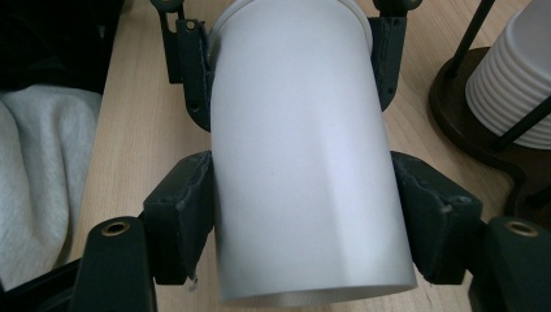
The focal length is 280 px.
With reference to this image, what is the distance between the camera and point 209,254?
0.568 ft

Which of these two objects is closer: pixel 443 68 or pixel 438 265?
pixel 438 265

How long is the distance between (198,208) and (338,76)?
52mm

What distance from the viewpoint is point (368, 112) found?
79mm

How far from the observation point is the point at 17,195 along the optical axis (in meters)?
0.169

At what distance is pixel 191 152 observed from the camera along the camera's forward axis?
0.210 meters

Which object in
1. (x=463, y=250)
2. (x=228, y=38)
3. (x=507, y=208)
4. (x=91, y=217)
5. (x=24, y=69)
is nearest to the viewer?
(x=463, y=250)

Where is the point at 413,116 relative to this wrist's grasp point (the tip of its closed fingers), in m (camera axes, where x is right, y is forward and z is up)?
(0.094, 0.095, 0.036)

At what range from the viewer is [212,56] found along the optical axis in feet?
0.315

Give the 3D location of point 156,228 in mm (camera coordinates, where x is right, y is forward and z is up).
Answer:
(-27, 64, -16)

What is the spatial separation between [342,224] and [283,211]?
0.014 meters

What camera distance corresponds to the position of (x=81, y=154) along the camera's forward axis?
22.8cm

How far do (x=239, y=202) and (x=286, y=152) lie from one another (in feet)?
0.058

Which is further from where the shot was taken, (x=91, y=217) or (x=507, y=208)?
(x=91, y=217)

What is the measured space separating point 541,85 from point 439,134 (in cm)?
6.1

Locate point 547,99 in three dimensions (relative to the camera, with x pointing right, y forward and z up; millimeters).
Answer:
(135, 139, 28)

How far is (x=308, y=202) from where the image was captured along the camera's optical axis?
0.066 m

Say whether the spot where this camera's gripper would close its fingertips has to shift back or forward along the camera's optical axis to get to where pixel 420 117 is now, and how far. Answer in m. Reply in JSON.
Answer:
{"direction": "forward", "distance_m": 0.094}

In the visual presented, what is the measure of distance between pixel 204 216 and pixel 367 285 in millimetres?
44

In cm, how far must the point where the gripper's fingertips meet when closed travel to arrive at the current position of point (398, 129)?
12.4

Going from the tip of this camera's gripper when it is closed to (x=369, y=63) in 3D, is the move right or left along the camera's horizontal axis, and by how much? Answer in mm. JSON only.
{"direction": "right", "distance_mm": 22}

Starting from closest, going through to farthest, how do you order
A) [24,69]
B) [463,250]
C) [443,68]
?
1. [463,250]
2. [443,68]
3. [24,69]

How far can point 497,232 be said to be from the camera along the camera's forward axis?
2.37 inches

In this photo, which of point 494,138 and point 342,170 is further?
point 494,138

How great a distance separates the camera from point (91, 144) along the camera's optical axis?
0.237 metres

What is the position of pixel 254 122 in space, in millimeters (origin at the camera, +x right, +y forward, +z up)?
(-6, 76, 9)
